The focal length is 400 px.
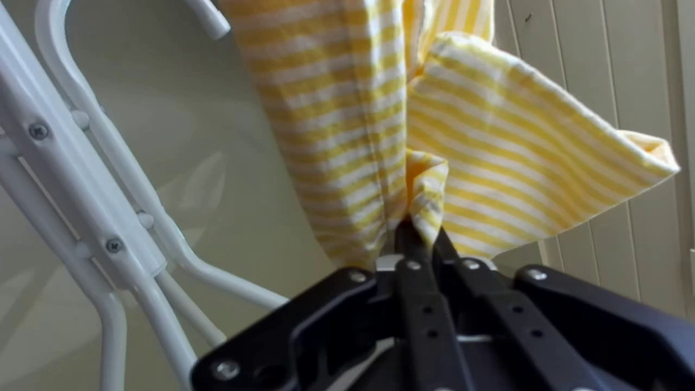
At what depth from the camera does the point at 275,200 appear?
175.6cm

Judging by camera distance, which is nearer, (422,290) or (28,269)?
(422,290)

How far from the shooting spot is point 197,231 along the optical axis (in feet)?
5.169

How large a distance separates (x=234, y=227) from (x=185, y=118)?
18.69 inches

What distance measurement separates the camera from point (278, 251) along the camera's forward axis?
1.770 metres

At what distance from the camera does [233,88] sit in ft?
5.322

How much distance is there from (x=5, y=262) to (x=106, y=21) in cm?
83.5

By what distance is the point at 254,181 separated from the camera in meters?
1.703

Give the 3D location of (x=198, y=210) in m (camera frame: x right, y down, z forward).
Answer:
(-0.599, 0.049, 1.575)

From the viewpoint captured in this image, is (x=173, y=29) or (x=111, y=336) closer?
(x=111, y=336)

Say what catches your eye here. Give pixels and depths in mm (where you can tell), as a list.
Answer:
- yellow-and-white striped towel [331,136]
- curved hook [51,32]
- white metal stand [79,185]: 277 mm

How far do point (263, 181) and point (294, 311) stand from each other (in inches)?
65.44

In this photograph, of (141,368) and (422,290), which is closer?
(422,290)

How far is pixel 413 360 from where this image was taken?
0.077 metres

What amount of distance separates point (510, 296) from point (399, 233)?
0.060 meters

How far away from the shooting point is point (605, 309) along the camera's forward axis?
10.2 centimetres

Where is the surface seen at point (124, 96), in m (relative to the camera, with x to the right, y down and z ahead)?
(-0.784, -0.355, 1.384)

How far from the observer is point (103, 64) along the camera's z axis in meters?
1.341
